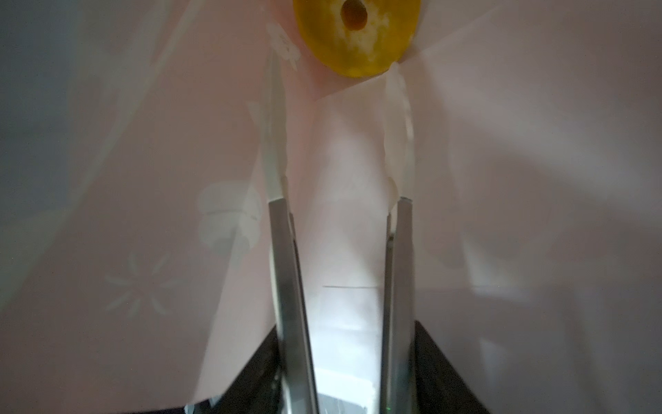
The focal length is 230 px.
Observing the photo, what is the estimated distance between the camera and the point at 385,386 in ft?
0.24

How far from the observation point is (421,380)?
0.08m

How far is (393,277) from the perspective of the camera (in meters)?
0.09

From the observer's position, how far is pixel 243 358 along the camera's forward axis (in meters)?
0.17

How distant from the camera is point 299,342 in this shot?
0.08m

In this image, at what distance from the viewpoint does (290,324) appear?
81 mm

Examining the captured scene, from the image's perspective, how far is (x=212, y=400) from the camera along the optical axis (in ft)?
0.48

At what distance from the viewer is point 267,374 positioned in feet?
0.23
